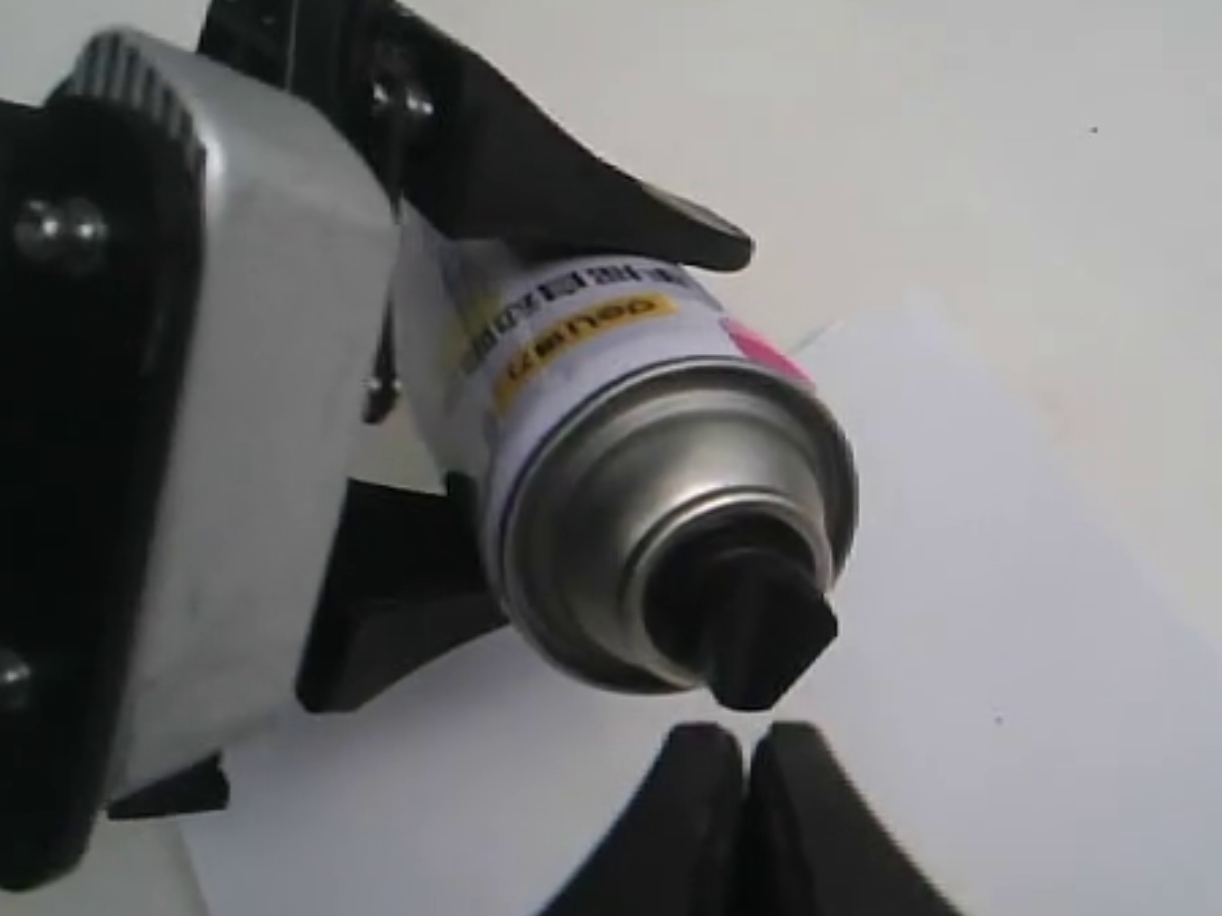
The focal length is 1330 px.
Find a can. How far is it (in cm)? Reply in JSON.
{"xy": [659, 475], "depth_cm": 16.6}
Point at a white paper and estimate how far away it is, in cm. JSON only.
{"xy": [1063, 754], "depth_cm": 29.7}
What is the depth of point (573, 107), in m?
0.43
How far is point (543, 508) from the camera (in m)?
0.17
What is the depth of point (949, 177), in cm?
39.8
